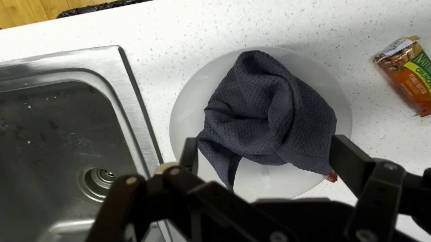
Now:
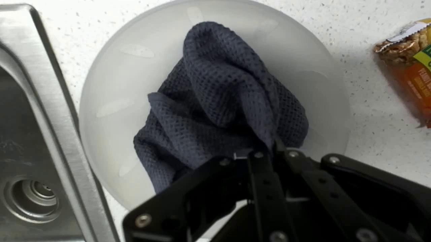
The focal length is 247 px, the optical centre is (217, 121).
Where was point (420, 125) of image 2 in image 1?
[415, 114]
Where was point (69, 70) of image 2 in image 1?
[144, 88]
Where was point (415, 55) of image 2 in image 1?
[404, 64]
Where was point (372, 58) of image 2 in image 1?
[373, 66]
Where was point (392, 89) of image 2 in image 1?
[390, 88]
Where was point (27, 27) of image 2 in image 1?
[116, 60]
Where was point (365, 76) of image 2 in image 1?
[368, 80]
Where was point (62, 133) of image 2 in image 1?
[139, 133]
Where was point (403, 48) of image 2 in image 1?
[395, 60]
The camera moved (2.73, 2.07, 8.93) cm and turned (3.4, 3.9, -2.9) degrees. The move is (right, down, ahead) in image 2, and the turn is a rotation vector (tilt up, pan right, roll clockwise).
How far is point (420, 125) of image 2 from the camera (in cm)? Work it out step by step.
In image 1: (415, 114)
Lens distortion: small
Without the rotation = (415, 114) rotated by (-3.4, -3.9, 2.9) degrees = (389, 138)
Shift in x = 389 - 420 = -31 px
Pixels from centre = 389 - 217 = 172 px
Depth = (focal length * move right - pixels from centre * move ahead) / shift = (247 * 2.73 - 172 * 8.93) / (-31) = (674.31 - 1535.96) / (-31) = -861.65 / (-31) = 27.8 cm
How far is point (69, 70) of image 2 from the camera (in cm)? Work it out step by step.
In image 1: (144, 88)
Lens distortion: small
Without the rotation = (144, 88) rotated by (-3.4, -3.9, 2.9) degrees = (127, 98)
Shift in x = 127 - 69 = 58 px
Pixels from centre = 127 - 217 = -90 px
Depth = (focal length * move right - pixels from centre * move ahead) / shift = (247 * 2.73 - (-90) * 8.93) / 58 = (674.31 - (-803.7)) / 58 = 1478.01 / 58 = 25.5 cm
